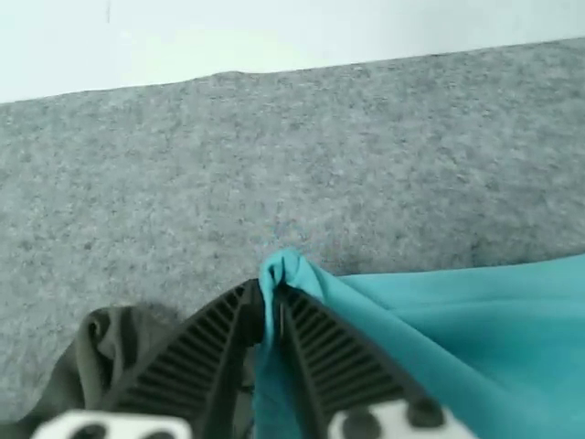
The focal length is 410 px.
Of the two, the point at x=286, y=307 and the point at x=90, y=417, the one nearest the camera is the point at x=90, y=417.
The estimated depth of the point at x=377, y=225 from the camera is 19.2 cm.
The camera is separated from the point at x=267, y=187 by 21.4 cm.
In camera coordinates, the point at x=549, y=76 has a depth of 22.8 cm.
